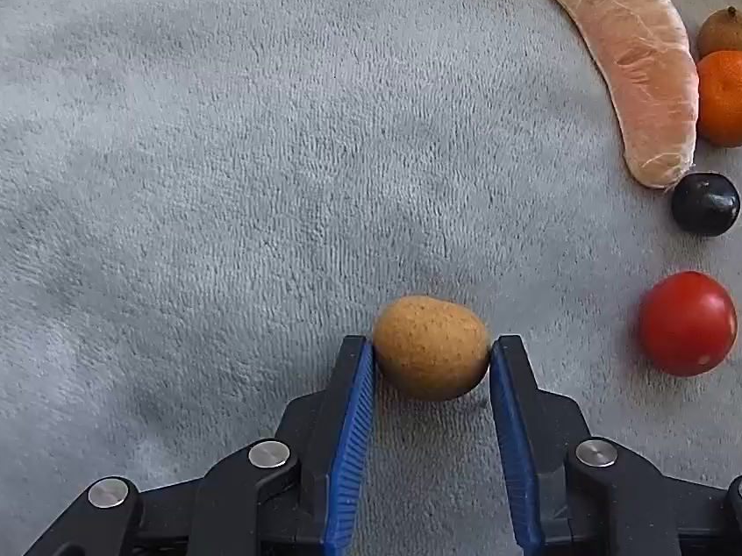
1. If a radar at the camera scanned the scene, which of the peeled pomelo segment or the brown fruit at pixel 431,344 would give the longer echo delay?
the peeled pomelo segment
2. In a copy of this image mirrored top-to-bottom, is the peeled pomelo segment to the right or left of the brown fruit at pixel 431,344?
right
3. Which of the peeled pomelo segment or the brown fruit at pixel 431,344 could the wrist camera touch with a shorter straight move?
the brown fruit
4. If the peeled pomelo segment were spun around to face directly toward the brown fruit at pixel 431,344, which side of the picture would it be facing, right or left?
left
5. If the picture were mirrored top-to-bottom, would the brown fruit at pixel 431,344 then sit nearer the top edge than the peeled pomelo segment?
yes
